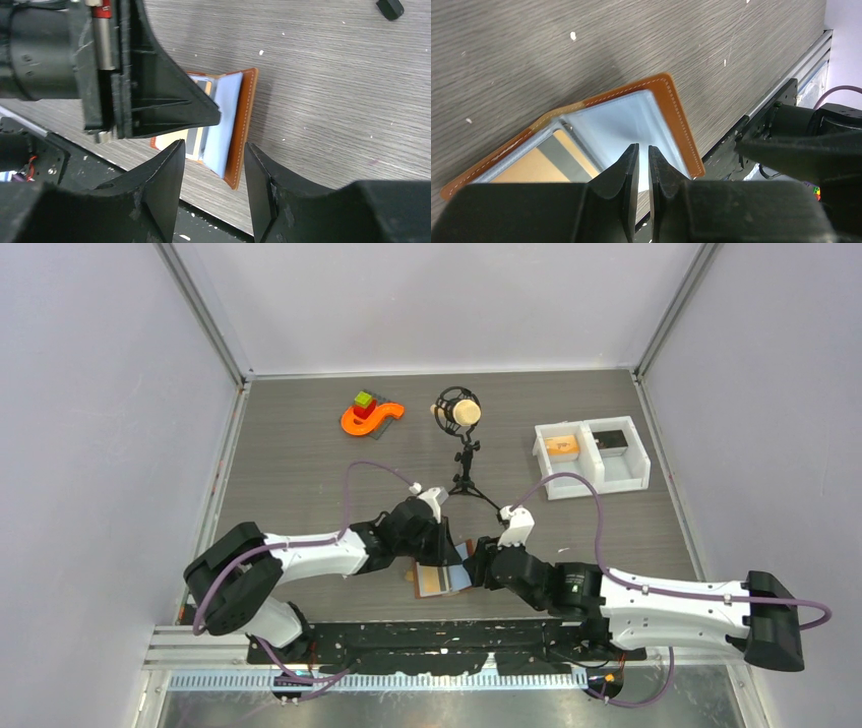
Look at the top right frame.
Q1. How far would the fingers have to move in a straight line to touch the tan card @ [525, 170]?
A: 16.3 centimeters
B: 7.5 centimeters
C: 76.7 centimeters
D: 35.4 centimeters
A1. B

